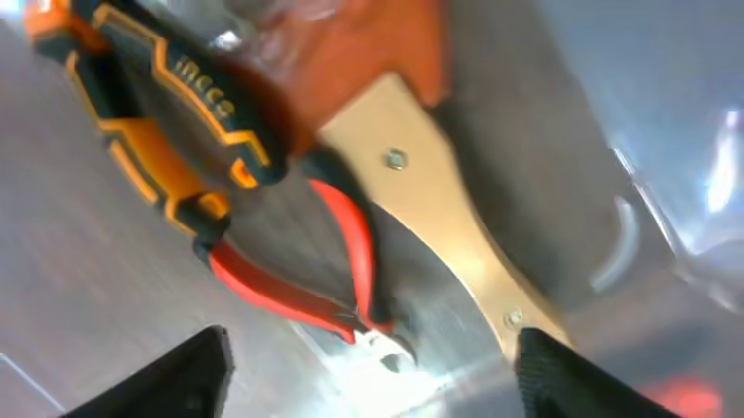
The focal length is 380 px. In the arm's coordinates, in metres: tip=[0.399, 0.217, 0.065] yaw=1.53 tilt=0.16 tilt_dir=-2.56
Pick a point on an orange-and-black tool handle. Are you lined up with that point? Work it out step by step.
Orange-and-black tool handle: pixel (200, 94)
Where the gripper would land: (385, 238)
Error right in the image ≈ -0.060 m
Error up in the image ≈ 0.060 m
Image right, in the arm's axes = (cos(yaw), sin(yaw)) = (cos(1.53), sin(1.53)) = (0.041, 0.999)
Image up, in the arm's axes = (-sin(yaw), cos(yaw)) = (-0.999, 0.041)
Move = error right × image right + error up × image up = -0.060 × (0.041, 0.999) + 0.060 × (-0.999, 0.041) = (-0.062, -0.057) m
Goal = tip + move = (0.399, 0.217) + (-0.062, -0.057) = (0.337, 0.160) m
Distance to move = √((-0.062)² + (-0.057)²) = 0.084 m
Lined up (within 0.02 m)? 0.084 ≥ 0.02, so no
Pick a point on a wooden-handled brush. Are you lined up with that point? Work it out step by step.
Wooden-handled brush: pixel (448, 233)
Where the gripper would land: (385, 238)
Error right in the image ≈ 0.025 m
Error up in the image ≈ 0.012 m
Image right, in the arm's axes = (cos(yaw), sin(yaw)) = (cos(1.53), sin(1.53)) = (0.041, 0.999)
Image up, in the arm's axes = (-sin(yaw), cos(yaw)) = (-0.999, 0.041)
Move = error right × image right + error up × image up = 0.025 × (0.041, 0.999) + 0.012 × (-0.999, 0.041) = (-0.011, 0.025) m
Goal = tip + move = (0.399, 0.217) + (-0.011, 0.025) = (0.388, 0.242) m
Distance to move = √((-0.011)² + 0.025²) = 0.027 m
Lined up (within 0.02 m)? 0.027 ≥ 0.02, so no
